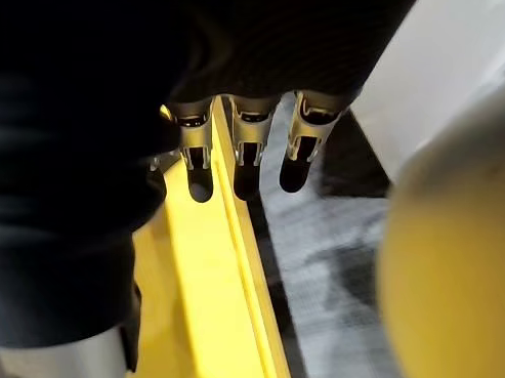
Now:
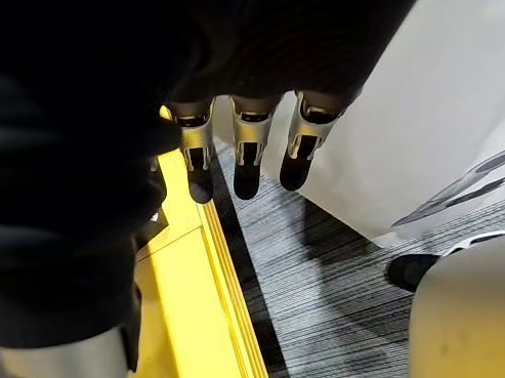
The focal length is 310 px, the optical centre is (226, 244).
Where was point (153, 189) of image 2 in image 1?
on the gripper
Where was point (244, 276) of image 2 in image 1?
[258, 226]
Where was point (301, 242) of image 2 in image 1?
[317, 193]
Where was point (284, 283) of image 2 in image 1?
[296, 235]
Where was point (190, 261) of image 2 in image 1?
hidden
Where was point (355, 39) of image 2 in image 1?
on the gripper
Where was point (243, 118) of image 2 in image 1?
on the gripper
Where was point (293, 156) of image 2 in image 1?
on the gripper
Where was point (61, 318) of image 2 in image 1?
on the gripper
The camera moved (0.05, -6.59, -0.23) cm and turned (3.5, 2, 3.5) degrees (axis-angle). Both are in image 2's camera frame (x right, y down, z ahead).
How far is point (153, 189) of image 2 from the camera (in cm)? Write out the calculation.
Same point in image 1: it moves with the camera, so can't triangulate
Depth by eye: about 5.4 cm
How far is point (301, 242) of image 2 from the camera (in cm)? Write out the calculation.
Same point in image 1: (317, 193)
Lens distortion: small
Without the rotation = (317, 193) rotated by (-3.5, -2, -3.5) degrees = (302, 208)
Parallax in y = 208 - 242 = -34 px
Pixels from centre = 208 - 244 = -36 px
Depth = (focal length * move down - pixels from centre * move ahead) / parallax = (310 * (-6.59) - (-36) * (-0.23)) / (-34) = (-2042.9 - 8.28) / (-34) = -2051.18 / (-34) = 60.3 cm
